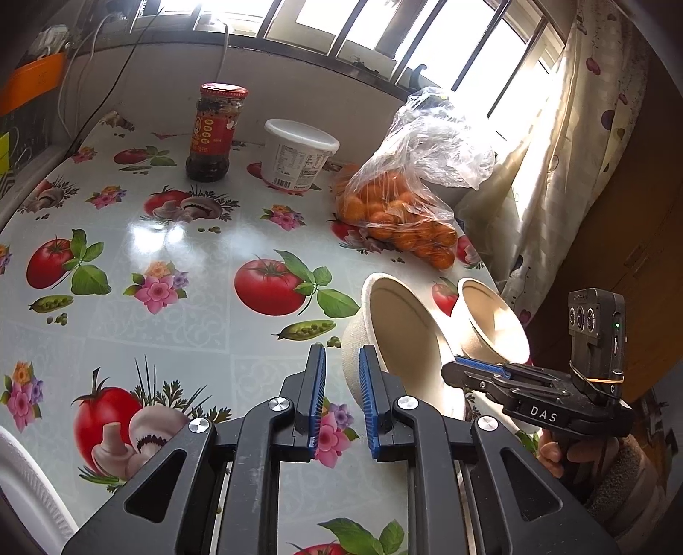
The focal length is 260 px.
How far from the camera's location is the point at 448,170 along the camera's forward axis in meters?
0.297

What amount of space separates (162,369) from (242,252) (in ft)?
0.475

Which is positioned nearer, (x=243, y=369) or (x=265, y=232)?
(x=243, y=369)

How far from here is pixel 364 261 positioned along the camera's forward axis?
0.332m

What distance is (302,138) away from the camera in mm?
310

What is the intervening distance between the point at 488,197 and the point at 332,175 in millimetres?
432

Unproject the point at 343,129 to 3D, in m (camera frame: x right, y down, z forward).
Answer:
(0.008, -0.323, 0.471)

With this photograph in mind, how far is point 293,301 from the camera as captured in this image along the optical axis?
9.49 inches

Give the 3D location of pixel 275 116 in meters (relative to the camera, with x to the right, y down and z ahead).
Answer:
(-0.122, -0.327, 0.416)

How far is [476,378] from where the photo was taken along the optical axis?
179 mm

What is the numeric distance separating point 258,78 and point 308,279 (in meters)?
0.394

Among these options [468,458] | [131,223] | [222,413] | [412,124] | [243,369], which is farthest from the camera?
[412,124]

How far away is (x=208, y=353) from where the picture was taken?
0.173 m

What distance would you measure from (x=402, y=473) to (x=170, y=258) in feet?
0.910

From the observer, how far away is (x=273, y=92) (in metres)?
0.377

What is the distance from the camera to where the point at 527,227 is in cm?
50.1

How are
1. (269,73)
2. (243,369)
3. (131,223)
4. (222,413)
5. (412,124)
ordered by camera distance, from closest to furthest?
(222,413)
(243,369)
(131,223)
(412,124)
(269,73)

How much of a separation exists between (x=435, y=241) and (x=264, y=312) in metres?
0.280

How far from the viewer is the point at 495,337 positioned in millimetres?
315

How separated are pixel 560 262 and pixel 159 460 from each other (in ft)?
2.449

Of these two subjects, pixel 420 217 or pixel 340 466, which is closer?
pixel 340 466

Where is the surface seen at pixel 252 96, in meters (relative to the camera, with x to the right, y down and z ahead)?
(-0.162, -0.352, 0.371)

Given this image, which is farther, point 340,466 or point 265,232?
point 265,232
